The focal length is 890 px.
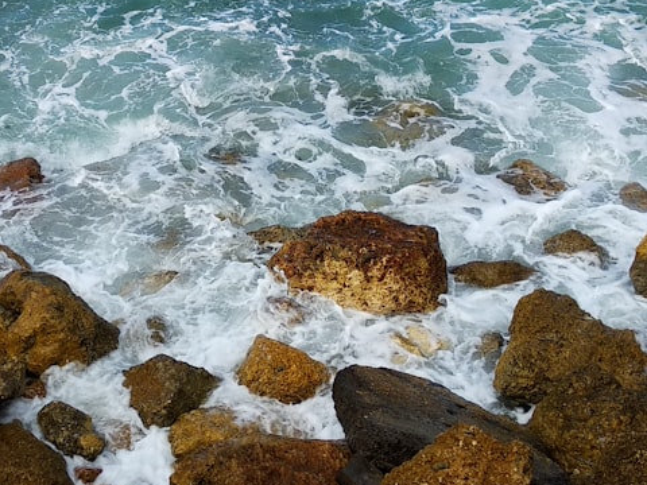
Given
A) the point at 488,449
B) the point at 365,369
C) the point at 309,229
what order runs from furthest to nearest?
the point at 309,229 > the point at 365,369 > the point at 488,449

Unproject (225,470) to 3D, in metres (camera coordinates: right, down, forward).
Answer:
(-0.84, 1.95, 7.68)

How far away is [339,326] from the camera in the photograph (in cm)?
1051

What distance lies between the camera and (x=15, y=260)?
37.4 feet

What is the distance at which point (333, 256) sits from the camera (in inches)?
425

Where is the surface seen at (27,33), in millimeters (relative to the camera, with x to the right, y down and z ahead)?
(-5896, -4176, 17236)

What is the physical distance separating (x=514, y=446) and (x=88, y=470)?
4.03 m

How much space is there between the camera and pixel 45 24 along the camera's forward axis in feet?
57.4

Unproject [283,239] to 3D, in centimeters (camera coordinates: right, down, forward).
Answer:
(-55, -5, 1206)

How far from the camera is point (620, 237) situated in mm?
12337

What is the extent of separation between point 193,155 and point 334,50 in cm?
426

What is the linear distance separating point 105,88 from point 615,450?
37.2 ft

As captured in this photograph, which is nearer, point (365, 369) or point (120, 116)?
point (365, 369)

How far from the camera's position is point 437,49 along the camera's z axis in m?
17.1

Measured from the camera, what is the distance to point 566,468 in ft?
27.7

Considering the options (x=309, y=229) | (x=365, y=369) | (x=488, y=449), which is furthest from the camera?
(x=309, y=229)

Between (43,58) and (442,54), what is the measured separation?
297 inches

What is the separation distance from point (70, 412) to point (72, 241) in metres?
3.77

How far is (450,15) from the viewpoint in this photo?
1833 centimetres

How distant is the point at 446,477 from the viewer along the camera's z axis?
6.88 metres

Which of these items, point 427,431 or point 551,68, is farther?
point 551,68

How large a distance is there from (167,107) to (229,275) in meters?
4.92

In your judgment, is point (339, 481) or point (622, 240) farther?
point (622, 240)
